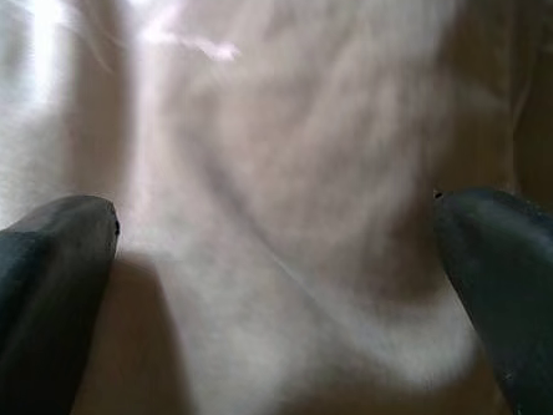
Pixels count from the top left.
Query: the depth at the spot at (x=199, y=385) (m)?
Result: 0.094
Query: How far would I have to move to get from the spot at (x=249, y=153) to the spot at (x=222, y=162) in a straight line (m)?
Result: 0.007
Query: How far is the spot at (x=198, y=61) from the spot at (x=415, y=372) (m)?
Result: 0.086
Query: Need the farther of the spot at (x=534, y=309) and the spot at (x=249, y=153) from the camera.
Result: spot at (x=249, y=153)
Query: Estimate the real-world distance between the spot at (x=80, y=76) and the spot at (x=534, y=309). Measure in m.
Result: 0.108
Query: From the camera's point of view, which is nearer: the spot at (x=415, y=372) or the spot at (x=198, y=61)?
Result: spot at (x=415, y=372)
